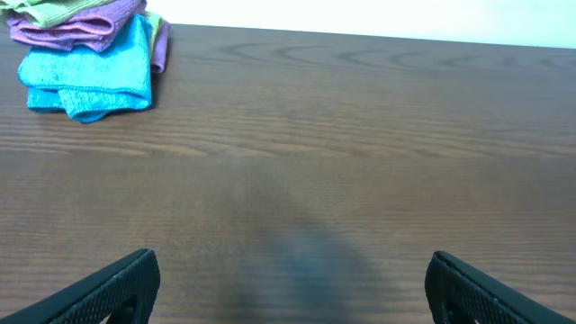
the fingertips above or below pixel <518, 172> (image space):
below
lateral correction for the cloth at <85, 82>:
left
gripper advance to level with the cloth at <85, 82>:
0.256 metres
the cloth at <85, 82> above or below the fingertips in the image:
above
